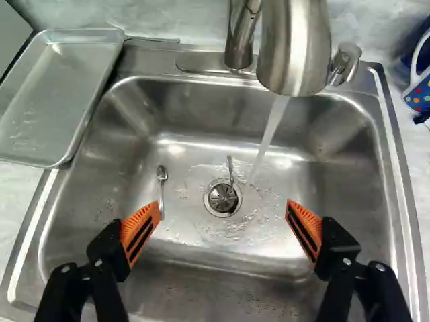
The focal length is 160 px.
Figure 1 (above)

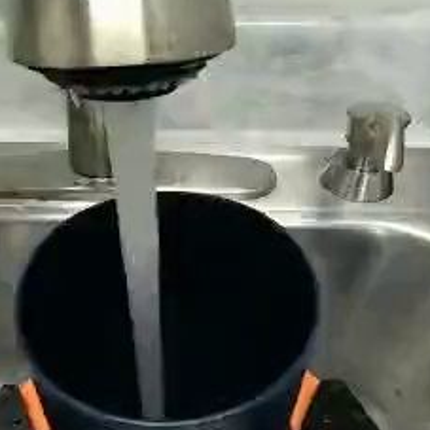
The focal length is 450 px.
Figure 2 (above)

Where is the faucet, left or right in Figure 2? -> Left
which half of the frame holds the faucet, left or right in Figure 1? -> Right
